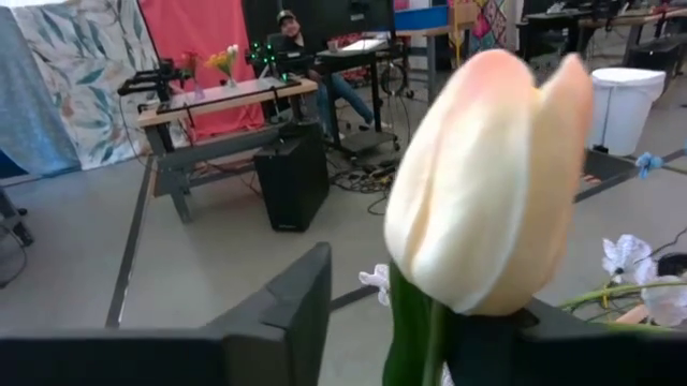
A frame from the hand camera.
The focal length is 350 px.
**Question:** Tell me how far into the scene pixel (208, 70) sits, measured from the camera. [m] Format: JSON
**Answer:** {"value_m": 2.66}

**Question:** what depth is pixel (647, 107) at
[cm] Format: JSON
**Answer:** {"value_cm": 255}

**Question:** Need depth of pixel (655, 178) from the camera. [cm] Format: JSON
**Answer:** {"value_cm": 240}

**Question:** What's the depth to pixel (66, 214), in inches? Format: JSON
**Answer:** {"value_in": 119}

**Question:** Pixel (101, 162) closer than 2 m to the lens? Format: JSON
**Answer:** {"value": false}

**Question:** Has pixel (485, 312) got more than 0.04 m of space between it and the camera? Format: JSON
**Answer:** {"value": true}

